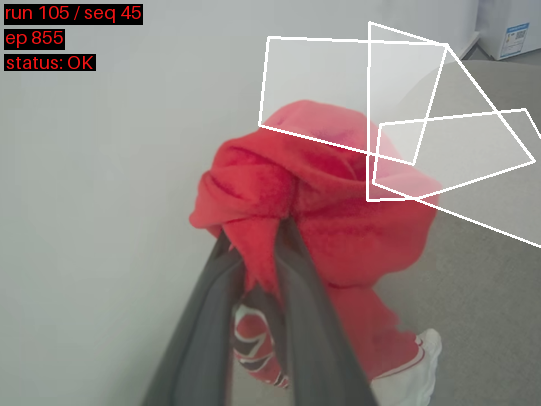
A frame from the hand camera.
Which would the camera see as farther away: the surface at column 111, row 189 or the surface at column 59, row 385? The surface at column 59, row 385.
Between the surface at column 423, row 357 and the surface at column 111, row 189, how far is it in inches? 18.1 inches.
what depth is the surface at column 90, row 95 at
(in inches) 13.7 inches.
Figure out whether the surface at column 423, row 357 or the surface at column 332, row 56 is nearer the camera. The surface at column 423, row 357.
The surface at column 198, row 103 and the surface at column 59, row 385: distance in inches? 25.4 inches.
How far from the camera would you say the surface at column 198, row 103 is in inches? 17.0 inches.
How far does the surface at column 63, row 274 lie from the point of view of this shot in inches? 17.8 inches.
